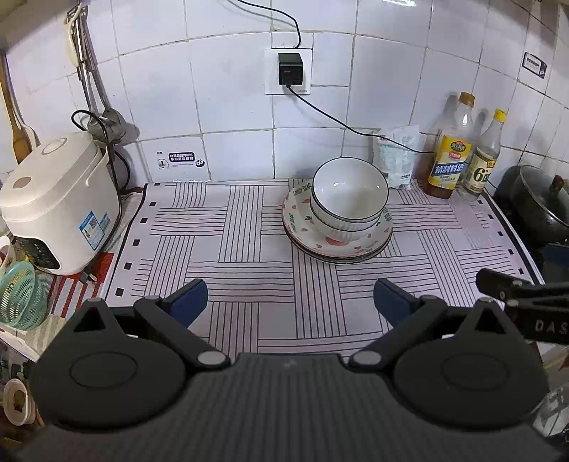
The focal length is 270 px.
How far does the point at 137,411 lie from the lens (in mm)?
39

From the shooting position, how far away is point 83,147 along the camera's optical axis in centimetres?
36.3

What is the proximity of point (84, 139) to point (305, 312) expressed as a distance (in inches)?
19.82

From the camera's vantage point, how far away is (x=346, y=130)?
519mm

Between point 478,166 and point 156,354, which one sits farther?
point 478,166

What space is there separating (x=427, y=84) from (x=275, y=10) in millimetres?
330

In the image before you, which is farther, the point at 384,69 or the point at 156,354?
the point at 384,69

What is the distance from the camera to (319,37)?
374 millimetres

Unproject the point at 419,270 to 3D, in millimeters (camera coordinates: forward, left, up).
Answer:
(427, -235, -85)

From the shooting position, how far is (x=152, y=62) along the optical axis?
1.225 feet

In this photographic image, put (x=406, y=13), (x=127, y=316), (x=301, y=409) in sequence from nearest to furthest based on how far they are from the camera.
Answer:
(x=301, y=409) → (x=127, y=316) → (x=406, y=13)

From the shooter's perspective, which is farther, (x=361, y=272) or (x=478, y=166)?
(x=478, y=166)

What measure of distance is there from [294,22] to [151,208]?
18.25 inches

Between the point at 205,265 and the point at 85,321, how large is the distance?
1.219ft

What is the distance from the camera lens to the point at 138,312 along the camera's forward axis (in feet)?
0.27

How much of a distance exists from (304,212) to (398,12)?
0.42 metres

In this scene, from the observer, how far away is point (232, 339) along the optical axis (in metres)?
0.35

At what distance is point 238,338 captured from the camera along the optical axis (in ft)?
1.15

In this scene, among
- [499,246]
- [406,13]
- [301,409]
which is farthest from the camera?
[499,246]

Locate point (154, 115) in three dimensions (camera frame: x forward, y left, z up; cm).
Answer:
(45.5, 26.5, 21.6)

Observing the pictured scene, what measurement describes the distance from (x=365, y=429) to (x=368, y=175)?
1.337 ft

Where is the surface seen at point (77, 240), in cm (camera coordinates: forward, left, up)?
(36.2, 36.8, -3.0)

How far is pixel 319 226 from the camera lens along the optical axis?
41.7 centimetres
